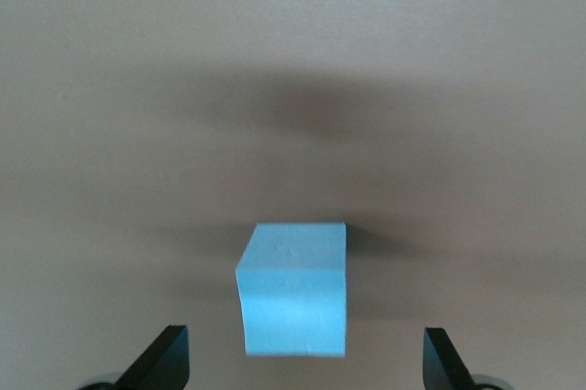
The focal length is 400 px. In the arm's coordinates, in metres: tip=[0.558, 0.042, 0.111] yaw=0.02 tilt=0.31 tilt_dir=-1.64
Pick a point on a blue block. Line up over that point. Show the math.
Blue block: pixel (291, 267)
Where the gripper would land: (321, 210)
Error right in the image ≈ -0.015 m
Error up in the image ≈ -0.012 m
Image right, in the arm's axes = (cos(yaw), sin(yaw)) = (cos(0.02), sin(0.02)) = (1.000, 0.020)
Image up, in the arm's axes = (-sin(yaw), cos(yaw)) = (-0.020, 1.000)
Move = error right * image right + error up * image up = -0.015 * (1.000, 0.020) + (-0.012) * (-0.020, 1.000) = (-0.015, -0.012) m
Goal = tip + move = (0.558, 0.042) + (-0.015, -0.012) = (0.543, 0.030) m
Distance to move = sqrt((-0.015)^2 + (-0.012)^2) = 0.019 m
Lined up before moving (within 0.02 m)? 0.019 < 0.02, so yes
